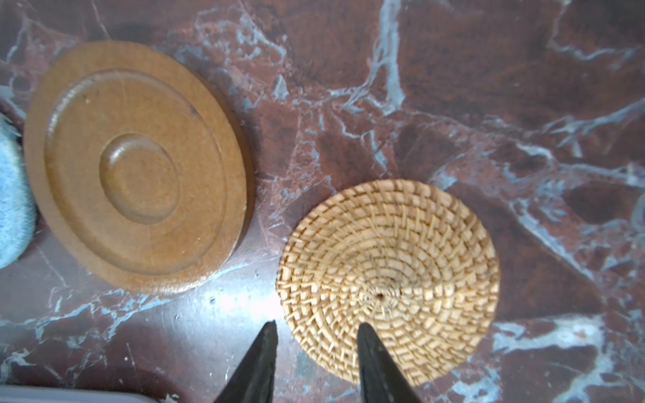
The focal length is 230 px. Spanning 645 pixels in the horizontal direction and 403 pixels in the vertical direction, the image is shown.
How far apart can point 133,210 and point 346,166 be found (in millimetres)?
107

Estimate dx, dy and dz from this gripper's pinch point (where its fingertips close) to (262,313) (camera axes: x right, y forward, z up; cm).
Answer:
(-2.7, 3.2, -0.7)

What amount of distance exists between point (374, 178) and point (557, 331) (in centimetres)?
11.8

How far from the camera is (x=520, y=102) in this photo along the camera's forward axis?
9.4 centimetres

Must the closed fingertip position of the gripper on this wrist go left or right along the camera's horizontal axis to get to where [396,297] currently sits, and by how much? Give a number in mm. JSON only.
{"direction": "right", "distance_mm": 41}

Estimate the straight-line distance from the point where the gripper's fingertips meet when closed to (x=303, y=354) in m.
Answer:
0.047

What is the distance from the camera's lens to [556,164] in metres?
0.097

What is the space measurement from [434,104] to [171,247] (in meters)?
0.137

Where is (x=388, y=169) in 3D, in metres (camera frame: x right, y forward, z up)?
(0.034, 0.104, 0.014)

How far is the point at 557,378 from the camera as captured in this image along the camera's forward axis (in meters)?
0.119

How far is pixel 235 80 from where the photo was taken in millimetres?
102

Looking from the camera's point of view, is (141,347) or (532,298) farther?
(141,347)

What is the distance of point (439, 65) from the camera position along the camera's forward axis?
0.306ft

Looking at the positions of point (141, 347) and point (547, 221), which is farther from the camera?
point (141, 347)

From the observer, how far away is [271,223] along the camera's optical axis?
4.50 inches

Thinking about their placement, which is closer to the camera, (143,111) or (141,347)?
(143,111)

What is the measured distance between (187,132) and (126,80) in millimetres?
32

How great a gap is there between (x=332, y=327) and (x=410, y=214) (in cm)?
6.6

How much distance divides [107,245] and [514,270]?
0.664ft

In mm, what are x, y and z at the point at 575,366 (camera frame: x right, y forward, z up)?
(135, 117, -79)

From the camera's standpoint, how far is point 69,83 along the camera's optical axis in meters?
0.101

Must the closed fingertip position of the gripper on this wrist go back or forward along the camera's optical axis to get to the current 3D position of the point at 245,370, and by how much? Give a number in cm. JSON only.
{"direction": "back", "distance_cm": 2.7}

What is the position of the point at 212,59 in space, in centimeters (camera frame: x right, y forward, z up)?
(-4.5, 10.1, 6.0)

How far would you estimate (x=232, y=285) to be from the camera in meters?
0.124

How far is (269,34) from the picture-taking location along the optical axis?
96mm
